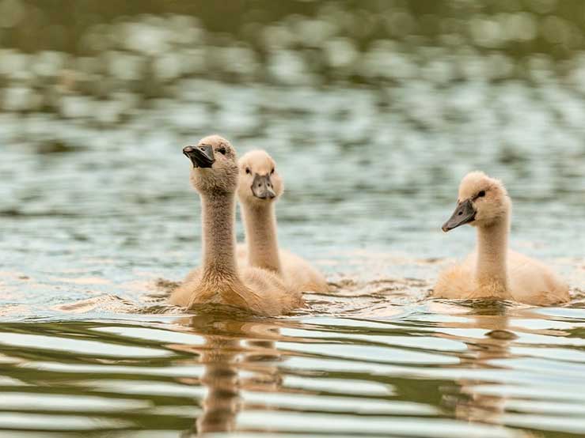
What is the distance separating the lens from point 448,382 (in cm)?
773

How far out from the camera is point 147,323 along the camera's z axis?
9.92 metres

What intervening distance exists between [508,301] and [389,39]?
21665mm

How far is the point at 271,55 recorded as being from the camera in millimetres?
29344

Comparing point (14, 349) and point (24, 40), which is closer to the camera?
point (14, 349)

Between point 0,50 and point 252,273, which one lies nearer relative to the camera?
point 252,273

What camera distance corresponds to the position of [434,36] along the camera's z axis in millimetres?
32314

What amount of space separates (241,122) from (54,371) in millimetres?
14128

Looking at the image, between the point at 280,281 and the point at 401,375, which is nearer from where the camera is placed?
the point at 401,375

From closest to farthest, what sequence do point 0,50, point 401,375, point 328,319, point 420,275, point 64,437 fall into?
point 64,437 → point 401,375 → point 328,319 → point 420,275 → point 0,50

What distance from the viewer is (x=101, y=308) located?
10859mm

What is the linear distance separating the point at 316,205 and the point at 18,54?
14579mm

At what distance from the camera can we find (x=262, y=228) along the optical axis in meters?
12.3

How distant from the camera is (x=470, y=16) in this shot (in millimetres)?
35533

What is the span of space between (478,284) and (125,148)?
9.63 metres

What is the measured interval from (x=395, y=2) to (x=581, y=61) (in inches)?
384

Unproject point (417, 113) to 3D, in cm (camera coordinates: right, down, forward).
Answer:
(233, -197, 2313)

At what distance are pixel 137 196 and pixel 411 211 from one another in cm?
374

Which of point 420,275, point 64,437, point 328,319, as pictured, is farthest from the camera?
point 420,275

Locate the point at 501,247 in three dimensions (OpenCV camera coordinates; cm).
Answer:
(197, 27, 1169)

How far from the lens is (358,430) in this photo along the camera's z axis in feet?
21.6

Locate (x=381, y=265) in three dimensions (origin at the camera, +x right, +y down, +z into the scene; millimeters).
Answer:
(1018, 527, 14118)

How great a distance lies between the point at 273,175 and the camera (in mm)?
12078
